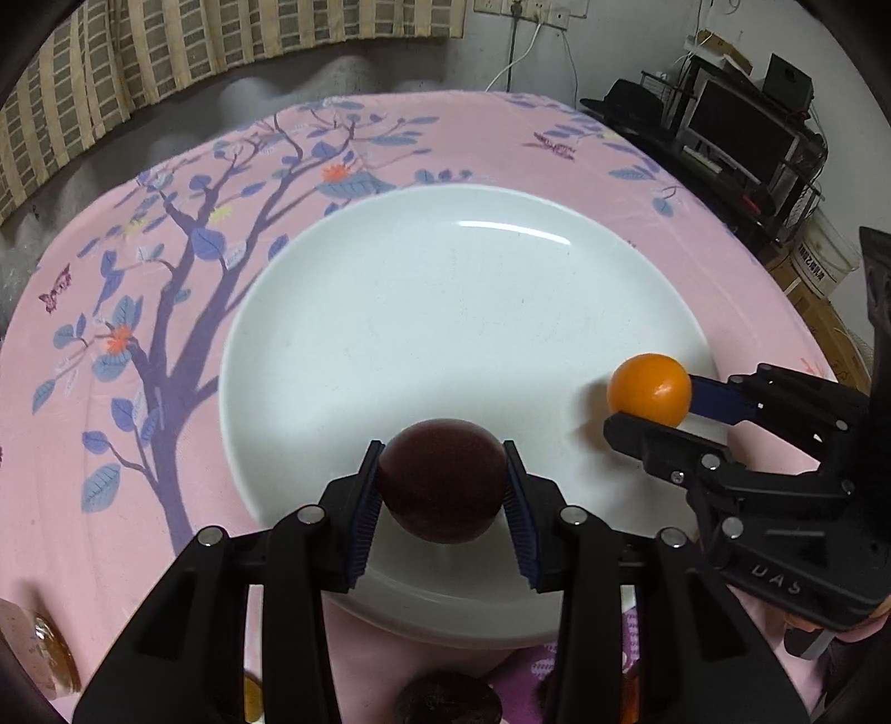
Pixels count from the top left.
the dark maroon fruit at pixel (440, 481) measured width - 3.9 centimetres
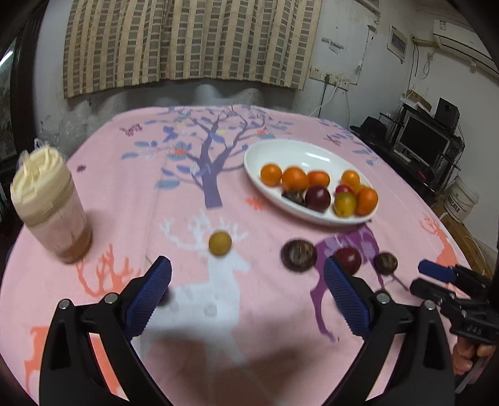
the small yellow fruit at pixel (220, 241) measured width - 2.5 centimetres
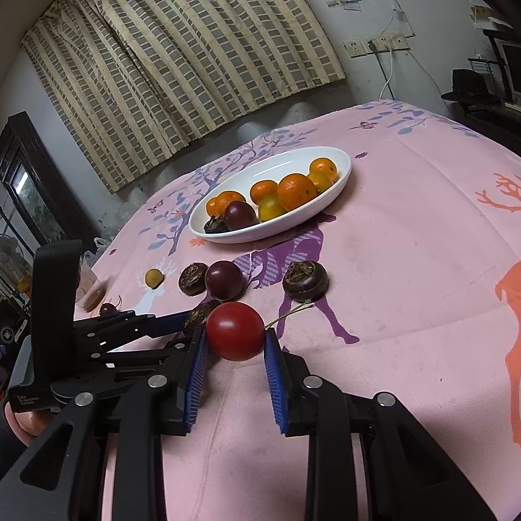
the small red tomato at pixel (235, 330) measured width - 2.9 centimetres
